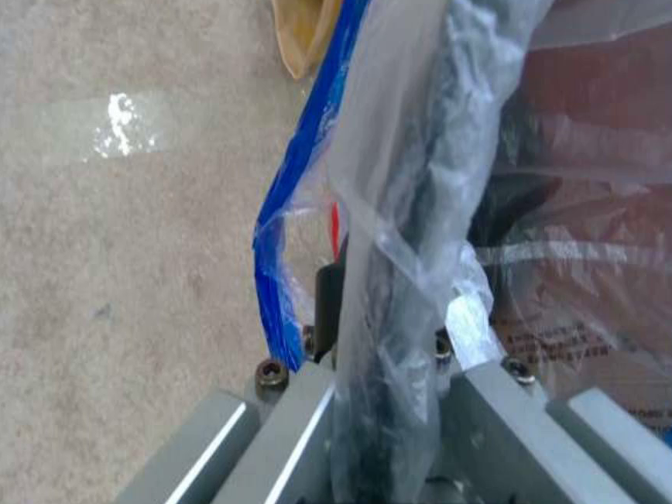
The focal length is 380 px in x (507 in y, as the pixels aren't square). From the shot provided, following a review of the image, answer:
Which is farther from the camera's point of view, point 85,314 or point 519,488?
point 85,314

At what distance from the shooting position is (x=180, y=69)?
1.215 ft

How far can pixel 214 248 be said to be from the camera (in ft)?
1.278

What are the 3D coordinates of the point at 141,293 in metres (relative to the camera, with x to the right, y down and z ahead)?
(-0.192, 0.030, 0.368)

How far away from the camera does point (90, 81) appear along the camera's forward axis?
1.147ft

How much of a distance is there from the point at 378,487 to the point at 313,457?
0.018 m

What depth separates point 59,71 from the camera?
0.342 meters

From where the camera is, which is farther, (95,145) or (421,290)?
(95,145)

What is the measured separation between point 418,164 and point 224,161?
347 millimetres

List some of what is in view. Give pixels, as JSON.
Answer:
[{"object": "crinkly clear bag", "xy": [400, 212]}]

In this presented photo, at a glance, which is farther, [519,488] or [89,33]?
[89,33]

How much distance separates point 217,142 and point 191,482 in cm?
35.0

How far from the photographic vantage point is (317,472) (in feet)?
0.264

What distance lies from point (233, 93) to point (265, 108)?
34mm

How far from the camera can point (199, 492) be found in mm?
68

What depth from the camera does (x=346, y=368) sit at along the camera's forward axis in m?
0.083

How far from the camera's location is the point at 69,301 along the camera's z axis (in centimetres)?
35.0

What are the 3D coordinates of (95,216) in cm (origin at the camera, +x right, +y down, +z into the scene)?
(-22.9, -2.6, 35.6)
